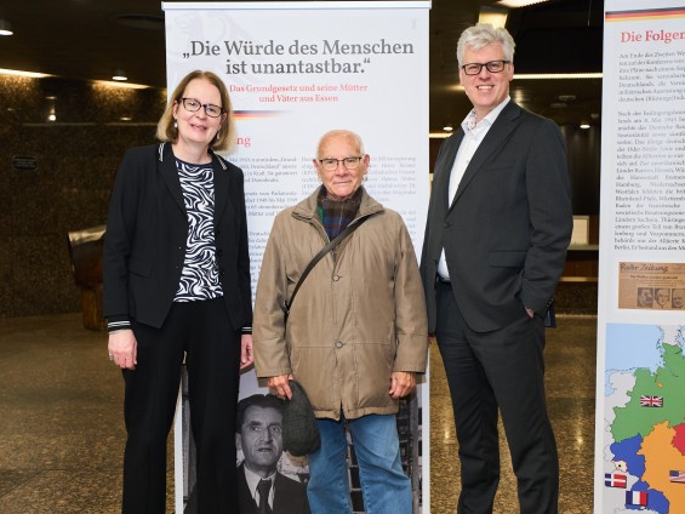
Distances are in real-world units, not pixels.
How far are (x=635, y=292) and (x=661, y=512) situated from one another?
827mm

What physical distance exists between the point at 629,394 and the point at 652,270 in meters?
0.47

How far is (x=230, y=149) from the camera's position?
2789 millimetres

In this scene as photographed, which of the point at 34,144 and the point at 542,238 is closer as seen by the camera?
the point at 542,238

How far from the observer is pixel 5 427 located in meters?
4.79

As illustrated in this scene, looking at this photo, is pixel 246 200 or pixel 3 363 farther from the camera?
pixel 3 363

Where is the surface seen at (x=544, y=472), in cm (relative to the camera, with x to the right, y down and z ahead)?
(68, 72, 245)

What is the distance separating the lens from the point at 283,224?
2480 millimetres

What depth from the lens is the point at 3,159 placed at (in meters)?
10.6

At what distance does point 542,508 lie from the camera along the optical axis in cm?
244

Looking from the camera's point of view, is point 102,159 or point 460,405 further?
point 102,159

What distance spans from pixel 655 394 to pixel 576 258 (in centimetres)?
813

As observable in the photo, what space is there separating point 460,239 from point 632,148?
2.54 feet

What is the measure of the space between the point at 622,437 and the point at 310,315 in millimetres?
1301

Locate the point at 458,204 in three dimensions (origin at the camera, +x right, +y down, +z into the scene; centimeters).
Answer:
(39, -18, 248)

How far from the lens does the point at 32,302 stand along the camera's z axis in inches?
430

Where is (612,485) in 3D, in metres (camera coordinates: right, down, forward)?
(1.02, 0.86, 2.74)

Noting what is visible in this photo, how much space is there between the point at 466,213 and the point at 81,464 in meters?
2.68

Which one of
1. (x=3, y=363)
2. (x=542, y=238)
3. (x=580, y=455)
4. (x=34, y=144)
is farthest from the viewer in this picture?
(x=34, y=144)

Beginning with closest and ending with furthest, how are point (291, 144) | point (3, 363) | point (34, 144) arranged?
point (291, 144) < point (3, 363) < point (34, 144)

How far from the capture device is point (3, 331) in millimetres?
9353

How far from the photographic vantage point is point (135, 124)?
37.8 feet

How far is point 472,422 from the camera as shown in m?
2.63
